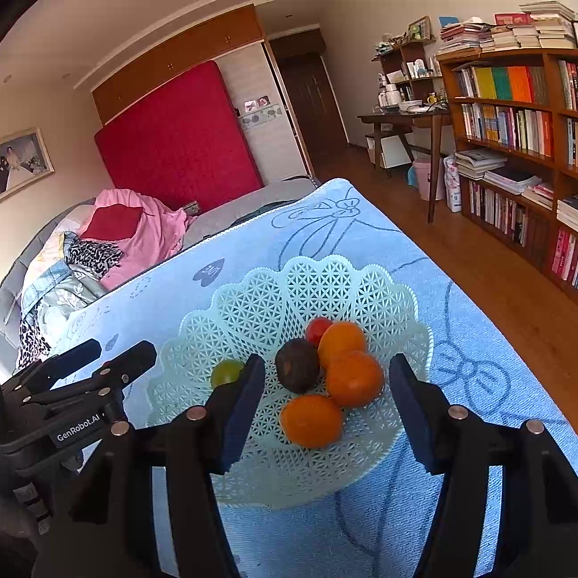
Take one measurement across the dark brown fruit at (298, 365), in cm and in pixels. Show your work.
Physical size ≈ 3.3 cm
Edges: (276, 369), (318, 362)
Size in pixels = sqrt((318 - 276)^2 + (369 - 362)^2) = 43 px
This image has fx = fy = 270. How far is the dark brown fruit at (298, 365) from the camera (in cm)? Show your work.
Depth = focal length * physical size / size in pixels = 270 * 3.3 / 43 = 20.7 cm
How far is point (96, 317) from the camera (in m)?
0.445
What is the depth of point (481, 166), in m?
1.294
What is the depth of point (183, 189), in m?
2.720
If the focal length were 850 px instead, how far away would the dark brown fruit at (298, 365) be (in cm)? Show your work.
Depth = focal length * physical size / size in pixels = 850 * 3.3 / 43 = 65.2 cm
